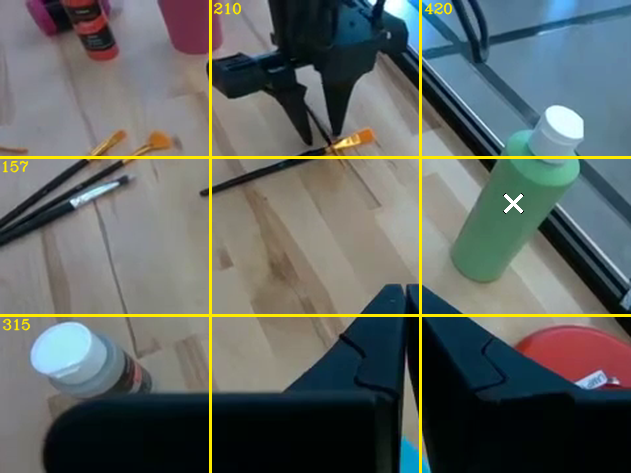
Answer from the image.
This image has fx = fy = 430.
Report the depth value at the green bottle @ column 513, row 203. About 28.9 centimeters
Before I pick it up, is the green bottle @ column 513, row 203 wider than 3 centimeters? Yes
